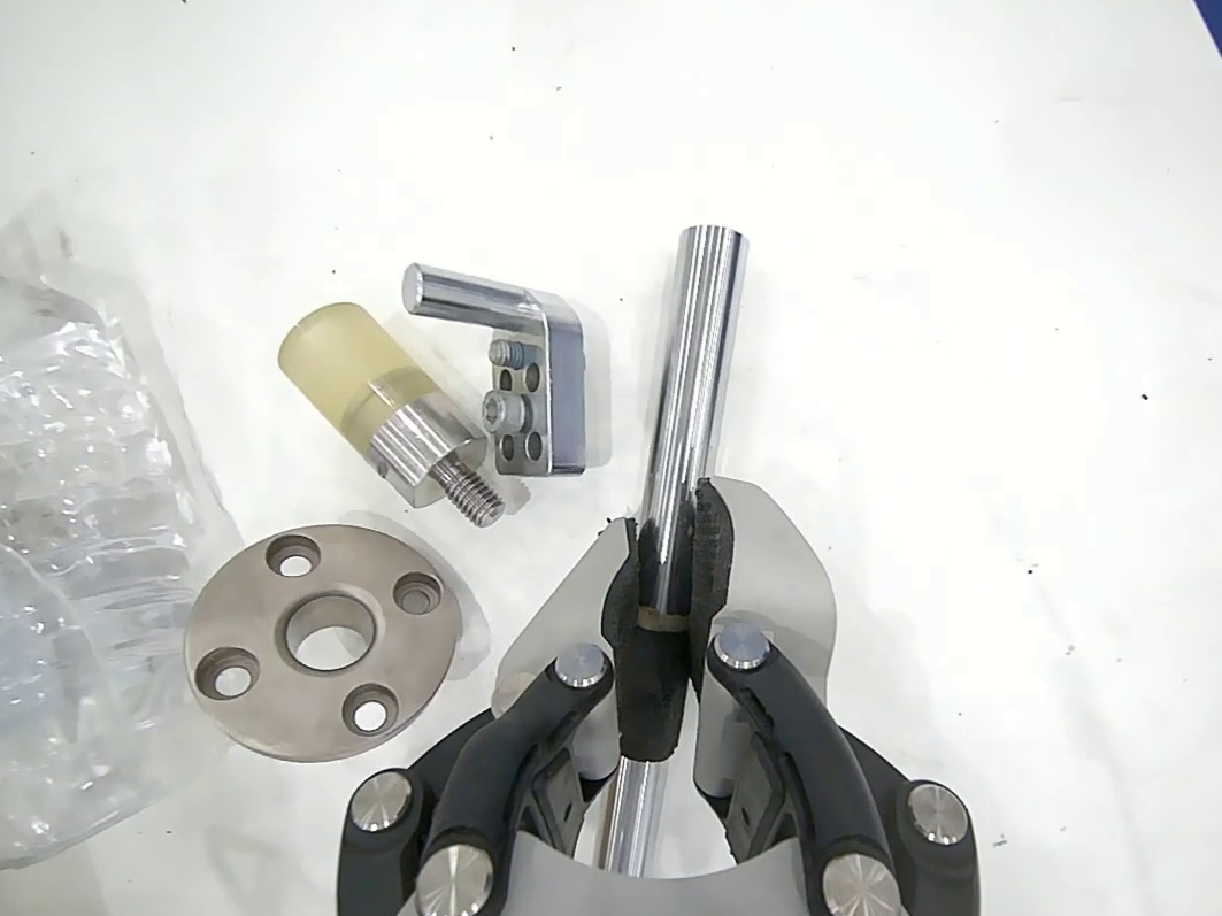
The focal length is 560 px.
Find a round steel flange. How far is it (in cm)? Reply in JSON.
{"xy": [320, 640], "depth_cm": 15.5}
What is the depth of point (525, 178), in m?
0.137
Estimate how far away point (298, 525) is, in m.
0.154
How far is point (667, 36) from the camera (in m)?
0.130
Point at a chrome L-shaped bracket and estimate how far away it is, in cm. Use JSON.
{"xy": [525, 364], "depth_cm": 12.5}
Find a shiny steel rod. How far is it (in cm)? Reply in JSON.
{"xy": [692, 360], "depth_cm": 11.1}
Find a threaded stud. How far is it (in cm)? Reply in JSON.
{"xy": [376, 406], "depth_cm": 12.7}
